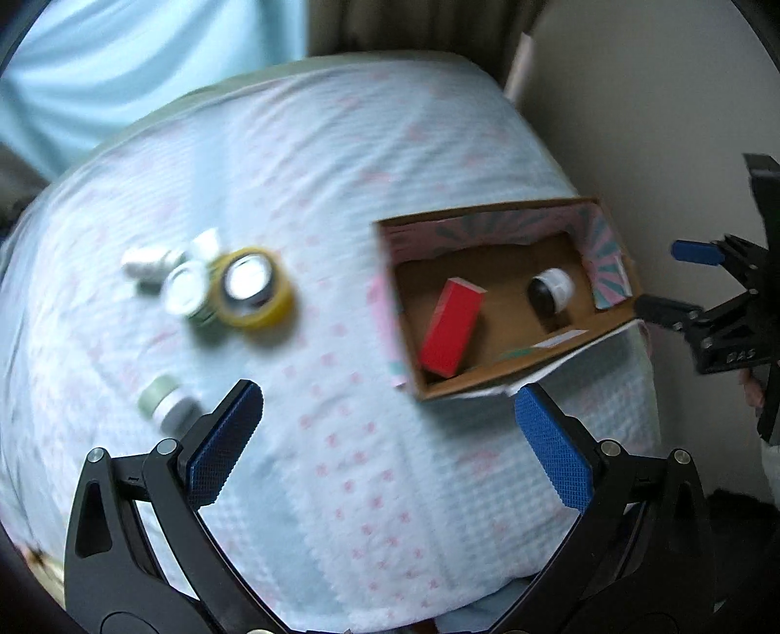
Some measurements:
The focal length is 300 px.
1. Please work out how wide the red box at (451,328) is. In centimetres, please.
Approximately 4.6 centimetres
2. Let me know the depth of the cardboard box at (497,247). In centimetres, please.
Approximately 39.0 centimetres
3. Let me know the depth of the red box at (451,328). In centimetres, please.
Approximately 31.6 centimetres
4. i need the depth for the yellow tape roll
In centimetres, please.
Approximately 32.4 centimetres
